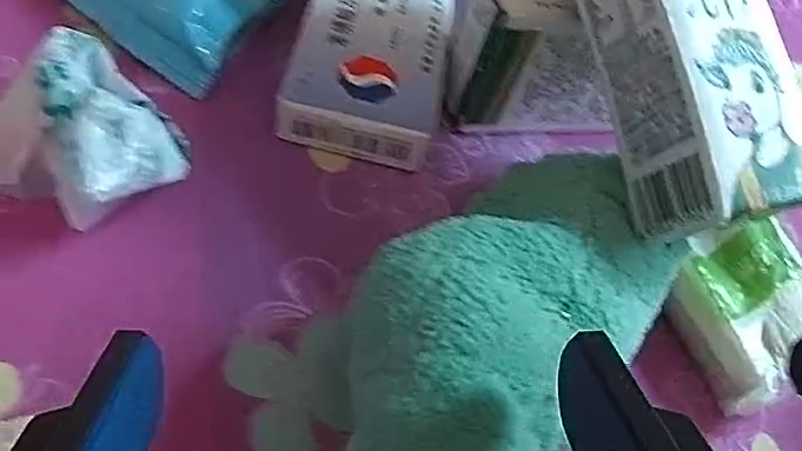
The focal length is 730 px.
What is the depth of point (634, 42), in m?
0.170
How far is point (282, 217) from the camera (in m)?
0.201
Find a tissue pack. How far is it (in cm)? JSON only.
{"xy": [741, 304], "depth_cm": 18.8}
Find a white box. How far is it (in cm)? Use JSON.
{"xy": [376, 45], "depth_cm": 22.3}
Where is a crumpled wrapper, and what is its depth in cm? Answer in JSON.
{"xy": [81, 133], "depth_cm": 16.5}
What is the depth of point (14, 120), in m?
0.179
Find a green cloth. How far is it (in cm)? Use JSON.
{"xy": [476, 363], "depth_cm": 12.7}
